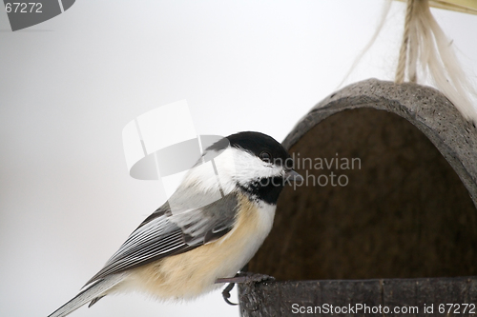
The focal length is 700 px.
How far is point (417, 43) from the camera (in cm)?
31.8
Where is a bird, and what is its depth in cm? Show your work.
Position in the image: (199, 227)
Edges: (49, 316), (287, 152)
Size in the image = √((287 − 49)² + (316 − 152)²) = 289 px
Real size ≈ 11.7 cm
Depth = focal length × real size / size in the image = 700 × 11.7 / 289 = 28.3 cm
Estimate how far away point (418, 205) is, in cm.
38.5
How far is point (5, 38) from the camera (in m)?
0.398
